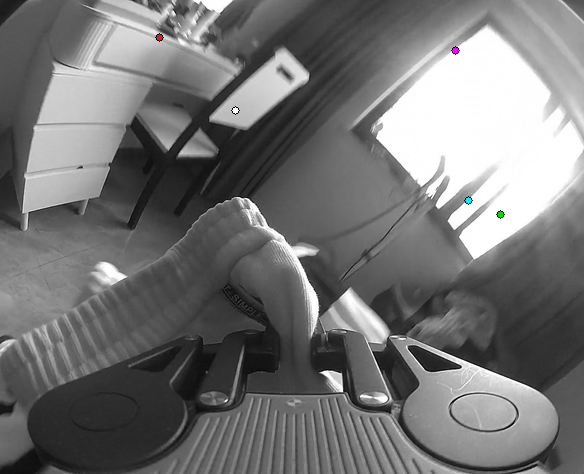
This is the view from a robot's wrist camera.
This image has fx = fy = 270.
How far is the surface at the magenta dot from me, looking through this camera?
118.5 cm.
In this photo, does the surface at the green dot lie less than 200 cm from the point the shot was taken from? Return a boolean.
True
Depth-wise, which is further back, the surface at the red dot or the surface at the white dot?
The surface at the white dot.
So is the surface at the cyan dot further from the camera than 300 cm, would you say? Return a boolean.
False
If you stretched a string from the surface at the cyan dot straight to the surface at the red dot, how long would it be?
179.9 cm.
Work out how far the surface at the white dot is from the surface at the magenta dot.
155.4 cm.
